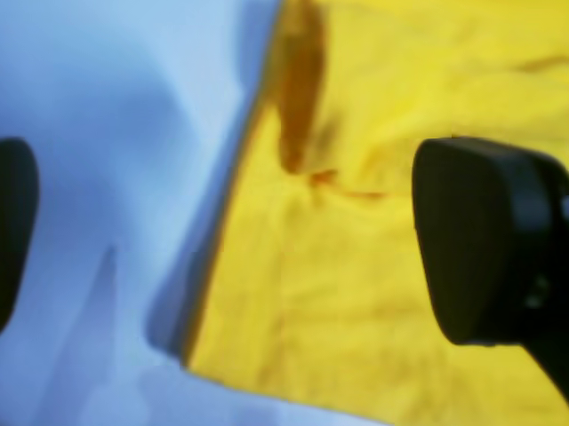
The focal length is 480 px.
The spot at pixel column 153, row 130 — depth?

Around 0.180 metres.

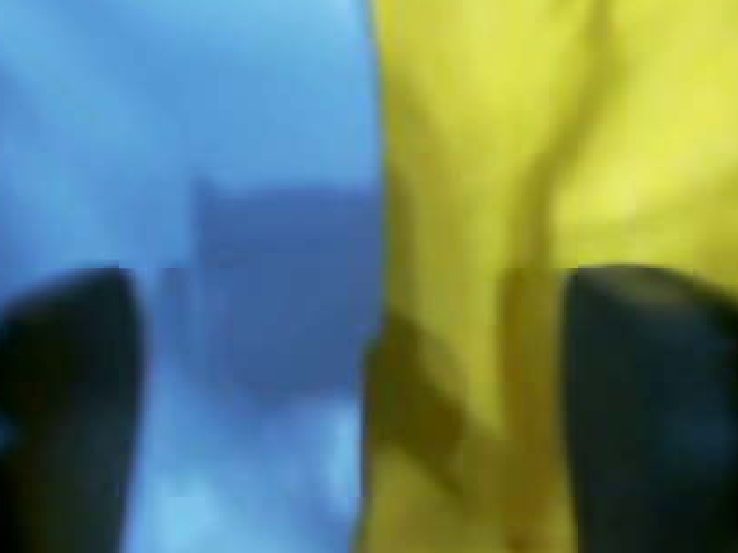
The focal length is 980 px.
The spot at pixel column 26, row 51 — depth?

Around 0.183 metres.

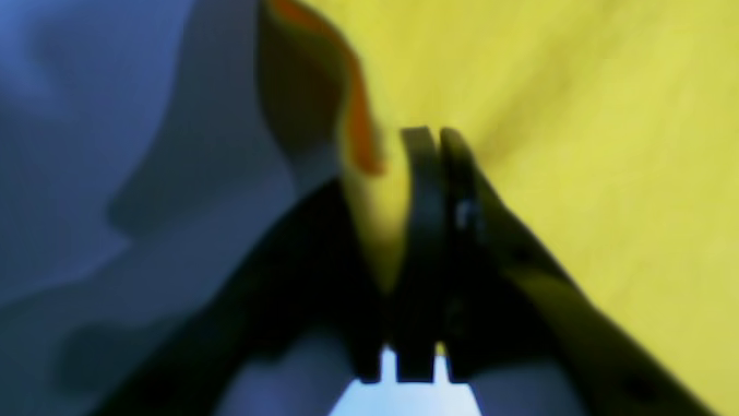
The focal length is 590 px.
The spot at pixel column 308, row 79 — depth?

Around 0.117 metres.

